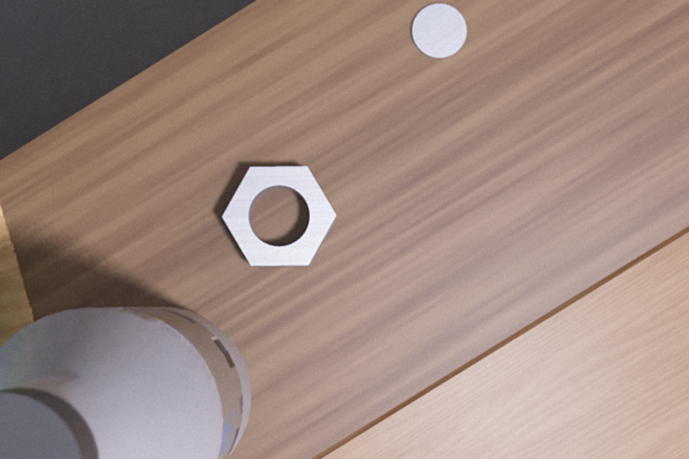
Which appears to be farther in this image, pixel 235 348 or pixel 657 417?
pixel 657 417

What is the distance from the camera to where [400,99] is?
500 mm

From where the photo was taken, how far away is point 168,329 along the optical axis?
0.371 metres

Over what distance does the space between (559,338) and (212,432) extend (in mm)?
765

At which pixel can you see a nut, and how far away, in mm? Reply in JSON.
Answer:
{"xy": [260, 187], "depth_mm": 481}

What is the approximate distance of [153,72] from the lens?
50.0cm

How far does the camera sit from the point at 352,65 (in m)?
0.500

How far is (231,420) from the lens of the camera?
410mm

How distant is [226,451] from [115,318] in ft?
0.253

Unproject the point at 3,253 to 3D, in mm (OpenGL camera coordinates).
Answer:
(-114, -8, -495)

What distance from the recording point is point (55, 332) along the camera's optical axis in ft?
1.129

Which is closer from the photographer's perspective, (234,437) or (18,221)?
(234,437)

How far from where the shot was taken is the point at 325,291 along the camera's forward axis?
0.496m

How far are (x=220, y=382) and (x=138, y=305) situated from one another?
11.0 cm

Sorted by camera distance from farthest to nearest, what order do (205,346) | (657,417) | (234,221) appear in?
(657,417)
(234,221)
(205,346)

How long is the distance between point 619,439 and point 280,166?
65.9 centimetres

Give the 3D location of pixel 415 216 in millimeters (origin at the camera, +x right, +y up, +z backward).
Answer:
(24, 4, -498)

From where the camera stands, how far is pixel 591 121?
499mm
